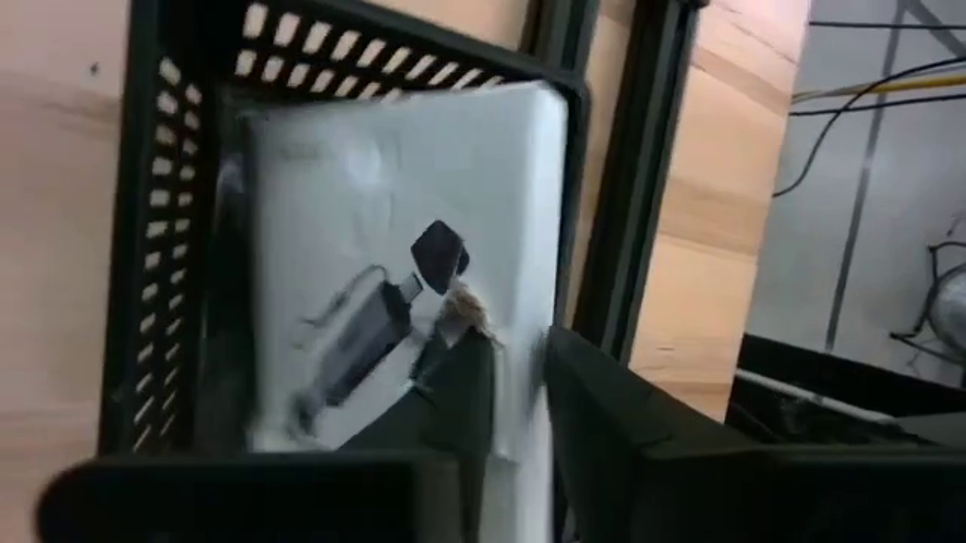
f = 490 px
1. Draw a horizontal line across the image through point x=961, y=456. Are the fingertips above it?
Yes.
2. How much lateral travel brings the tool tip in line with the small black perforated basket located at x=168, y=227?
Seen from the wrist camera, the small black perforated basket located at x=168, y=227 is offset from the fingertips by 9.0 centimetres to the left.
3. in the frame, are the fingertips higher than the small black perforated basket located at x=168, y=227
No.
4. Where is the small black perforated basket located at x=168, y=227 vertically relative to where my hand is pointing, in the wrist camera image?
Seen from the wrist camera, the small black perforated basket located at x=168, y=227 sits off the gripper axis vertically, at 2.3 centimetres up.
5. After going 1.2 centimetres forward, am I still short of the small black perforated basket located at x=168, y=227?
Yes.
